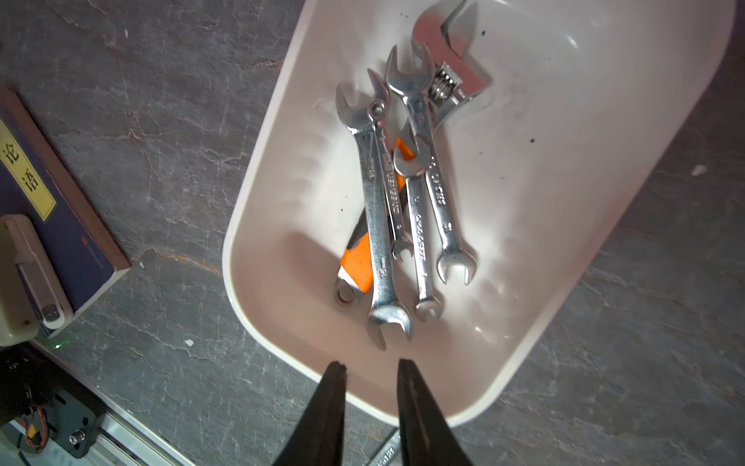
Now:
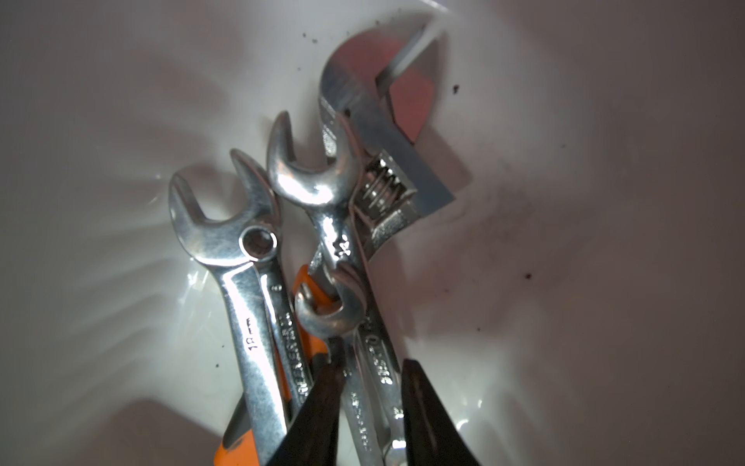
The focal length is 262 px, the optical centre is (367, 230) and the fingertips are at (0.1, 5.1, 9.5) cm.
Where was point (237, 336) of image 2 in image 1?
[363, 170]
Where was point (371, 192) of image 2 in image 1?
[436, 89]
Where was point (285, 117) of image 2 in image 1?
[395, 48]
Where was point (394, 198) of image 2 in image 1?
[449, 90]
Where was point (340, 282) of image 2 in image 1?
[418, 142]
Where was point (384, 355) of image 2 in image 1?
[441, 186]
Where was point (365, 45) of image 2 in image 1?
[434, 12]
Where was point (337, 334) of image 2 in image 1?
[414, 174]
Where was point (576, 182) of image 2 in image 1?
[558, 79]
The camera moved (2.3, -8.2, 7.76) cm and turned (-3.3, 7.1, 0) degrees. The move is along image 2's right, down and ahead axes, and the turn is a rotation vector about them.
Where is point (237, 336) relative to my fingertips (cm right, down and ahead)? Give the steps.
Same point in image 1: (363, 170)
Lens distortion: small, but non-square pixels can throw off triangulation
Estimated depth ≈ 9.3 cm
Right of the camera ≈ -4.6 cm
Down from the camera ≈ 3.5 cm
From the fingertips = (right, down, depth) − fingertips = (-4.6, 3.5, 9.3) − (0.1, 5.1, 9.5) = (-4.7, -1.6, -0.2) cm
Between the fingers? maybe
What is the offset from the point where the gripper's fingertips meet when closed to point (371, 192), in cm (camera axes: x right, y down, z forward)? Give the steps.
Same point in image 1: (436, 89)
Lens distortion: small, but non-square pixels can throw off triangulation
Estimated depth ≈ 8.7 cm
Right of the camera = (x − centre x) × depth / focal length = (371 − 367) × 8.7 / 262 = 0.1 cm
Down from the camera = (y − centre y) × depth / focal length = (192 − 230) × 8.7 / 262 = -1.3 cm
From the fingertips = (right, down, depth) − fingertips = (0.1, -1.3, 8.7) − (0.1, 5.1, 9.5) = (0.0, -6.4, -0.8) cm
Between the fingers? no
